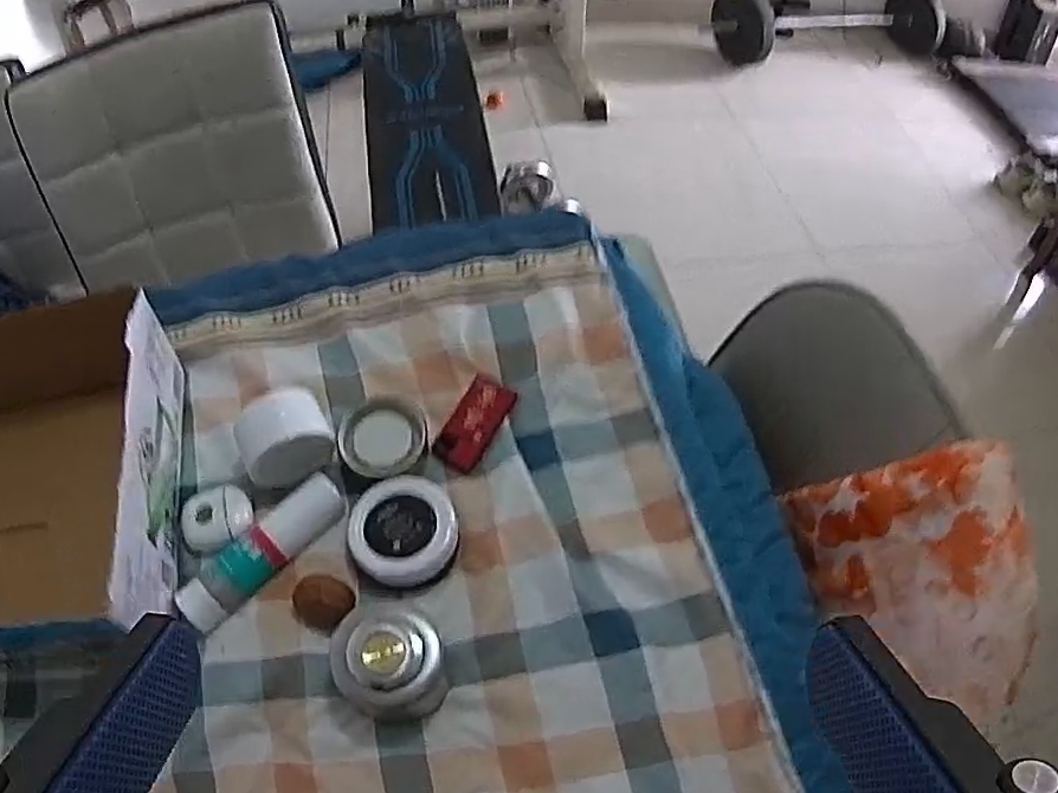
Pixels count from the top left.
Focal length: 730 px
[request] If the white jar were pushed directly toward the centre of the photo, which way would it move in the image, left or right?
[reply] right
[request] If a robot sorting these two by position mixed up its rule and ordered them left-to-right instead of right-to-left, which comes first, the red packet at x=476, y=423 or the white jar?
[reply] the white jar
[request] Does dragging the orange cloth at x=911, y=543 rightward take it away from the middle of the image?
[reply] yes
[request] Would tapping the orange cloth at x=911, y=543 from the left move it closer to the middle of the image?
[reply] no
